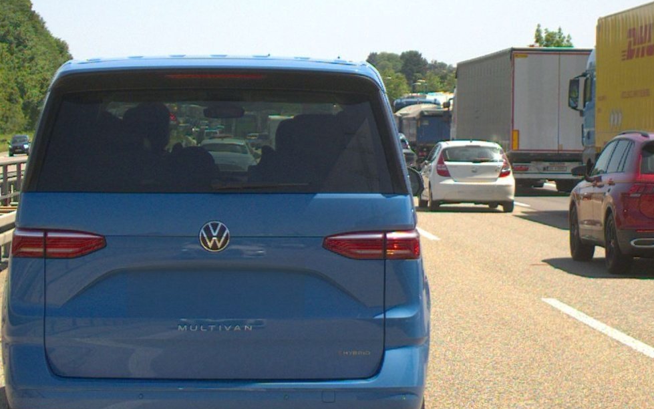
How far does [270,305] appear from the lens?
968 cm

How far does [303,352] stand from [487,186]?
124ft

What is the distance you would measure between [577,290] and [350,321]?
14207 mm

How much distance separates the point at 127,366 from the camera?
9578 millimetres

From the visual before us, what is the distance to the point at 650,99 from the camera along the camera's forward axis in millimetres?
42935

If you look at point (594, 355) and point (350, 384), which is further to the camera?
point (594, 355)

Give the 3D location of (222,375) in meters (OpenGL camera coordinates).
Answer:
(-0.44, -0.71, -9.59)

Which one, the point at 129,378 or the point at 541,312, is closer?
the point at 129,378

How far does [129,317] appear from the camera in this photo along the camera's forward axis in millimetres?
9621

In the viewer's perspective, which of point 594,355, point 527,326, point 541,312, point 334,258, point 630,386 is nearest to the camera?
point 334,258

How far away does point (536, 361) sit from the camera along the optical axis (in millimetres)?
15974

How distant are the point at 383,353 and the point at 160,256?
1.02 metres

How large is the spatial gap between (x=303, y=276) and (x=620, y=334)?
30.3 ft

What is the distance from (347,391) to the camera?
965cm

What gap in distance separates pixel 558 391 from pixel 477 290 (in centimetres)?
919

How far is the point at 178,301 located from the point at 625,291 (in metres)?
14.5

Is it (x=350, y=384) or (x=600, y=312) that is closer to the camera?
(x=350, y=384)

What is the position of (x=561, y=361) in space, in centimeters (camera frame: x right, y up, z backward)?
(162, -108, -1593)

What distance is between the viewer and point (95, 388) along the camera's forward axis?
9.64 meters

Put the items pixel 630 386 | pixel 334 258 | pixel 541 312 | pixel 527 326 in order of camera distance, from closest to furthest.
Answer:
pixel 334 258 → pixel 630 386 → pixel 527 326 → pixel 541 312

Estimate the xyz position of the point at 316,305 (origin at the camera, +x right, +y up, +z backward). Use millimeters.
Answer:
(-43, -423, -9638)

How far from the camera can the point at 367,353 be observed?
9.65 meters

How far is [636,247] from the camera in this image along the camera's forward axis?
25847 millimetres
